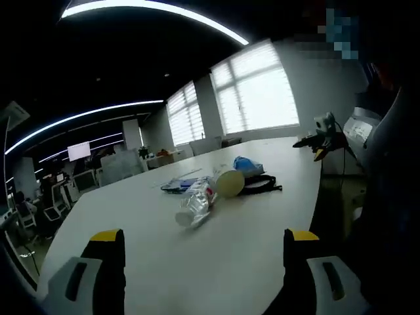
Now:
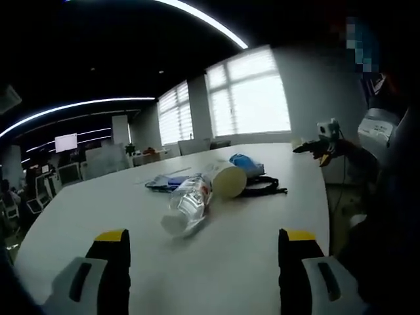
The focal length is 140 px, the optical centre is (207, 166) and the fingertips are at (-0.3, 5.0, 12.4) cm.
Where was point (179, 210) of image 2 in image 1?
[188, 208]
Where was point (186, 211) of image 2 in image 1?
[193, 208]
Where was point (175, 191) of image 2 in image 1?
[185, 192]
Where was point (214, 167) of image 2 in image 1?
[217, 171]
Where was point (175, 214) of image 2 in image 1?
[184, 211]
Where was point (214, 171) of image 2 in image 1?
[217, 174]
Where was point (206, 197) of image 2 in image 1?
[210, 196]
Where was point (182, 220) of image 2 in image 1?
[190, 215]
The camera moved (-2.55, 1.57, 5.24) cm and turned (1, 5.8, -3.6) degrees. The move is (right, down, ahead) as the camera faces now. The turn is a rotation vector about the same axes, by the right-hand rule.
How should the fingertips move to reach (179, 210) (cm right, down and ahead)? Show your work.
Same point in image 1: (188, 208)
Lens distortion: small
Without the rotation = (188, 208) rotated by (-1, -5.8, 3.6) degrees = (170, 210)
Parallax in x = 170 − 179 = -9 px, too small to triangulate
Depth by eye ≈ 17.4 cm
Right of the camera ≈ -3.6 cm
Down from the camera ≈ 5.8 cm
From the fingertips = (right, down, depth) − fingertips = (-3.6, 5.8, 17.4) − (-0.3, 5.0, 12.4) = (-3.3, 0.8, 5.0) cm
Is that point where the fingertips would close? no
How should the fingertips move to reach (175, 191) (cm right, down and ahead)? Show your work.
Same point in image 1: (185, 192)
Lens distortion: small
Without the rotation = (185, 192) rotated by (-1, -5.8, 3.6) degrees = (168, 193)
Parallax in x = 168 − 175 = -7 px, too small to triangulate
Depth by eye ≈ 22.9 cm
Right of the camera ≈ -5.4 cm
Down from the camera ≈ 4.2 cm
From the fingertips = (right, down, depth) − fingertips = (-5.4, 4.2, 22.9) − (-0.3, 5.0, 12.4) = (-5.1, -0.8, 10.5) cm
Is that point where the fingertips would close? no
